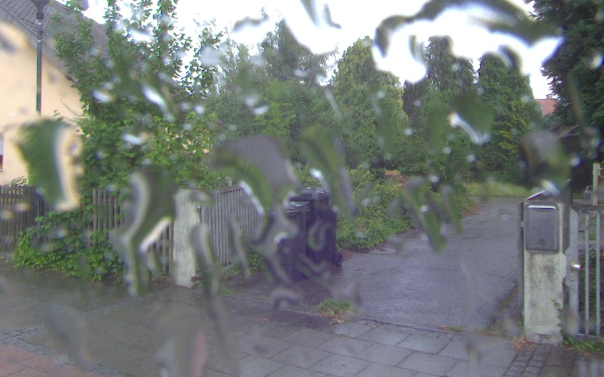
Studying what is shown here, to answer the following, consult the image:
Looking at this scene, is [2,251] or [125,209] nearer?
[125,209]

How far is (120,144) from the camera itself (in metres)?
7.07

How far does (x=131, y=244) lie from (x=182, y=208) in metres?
0.86

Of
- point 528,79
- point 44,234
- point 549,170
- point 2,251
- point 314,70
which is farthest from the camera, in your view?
point 314,70

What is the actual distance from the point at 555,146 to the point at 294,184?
21.6 meters

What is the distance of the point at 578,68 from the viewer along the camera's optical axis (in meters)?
4.40

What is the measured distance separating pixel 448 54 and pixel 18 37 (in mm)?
30603

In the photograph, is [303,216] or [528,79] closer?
[303,216]

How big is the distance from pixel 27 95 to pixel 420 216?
1235cm

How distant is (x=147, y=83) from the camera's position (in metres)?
6.72

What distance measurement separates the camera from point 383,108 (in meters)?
22.2

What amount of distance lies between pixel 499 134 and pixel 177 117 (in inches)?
1340

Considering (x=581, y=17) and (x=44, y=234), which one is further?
(x=44, y=234)

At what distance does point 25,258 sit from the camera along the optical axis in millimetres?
7559

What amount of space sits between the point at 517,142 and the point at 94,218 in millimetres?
34062

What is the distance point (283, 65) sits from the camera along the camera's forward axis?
4215 centimetres

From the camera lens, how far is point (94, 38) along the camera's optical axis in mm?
6758

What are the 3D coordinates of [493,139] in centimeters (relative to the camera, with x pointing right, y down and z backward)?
(1426, -349, -3735)

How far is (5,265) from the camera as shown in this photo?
25.1 ft

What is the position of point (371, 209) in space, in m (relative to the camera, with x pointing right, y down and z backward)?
(1.39, 0.40, -10.19)

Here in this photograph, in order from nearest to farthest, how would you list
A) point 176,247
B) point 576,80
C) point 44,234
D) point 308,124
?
point 576,80 → point 176,247 → point 44,234 → point 308,124

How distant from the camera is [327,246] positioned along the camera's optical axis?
6848 millimetres

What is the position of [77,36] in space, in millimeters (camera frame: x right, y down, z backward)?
(-3192, -2098, -7502)
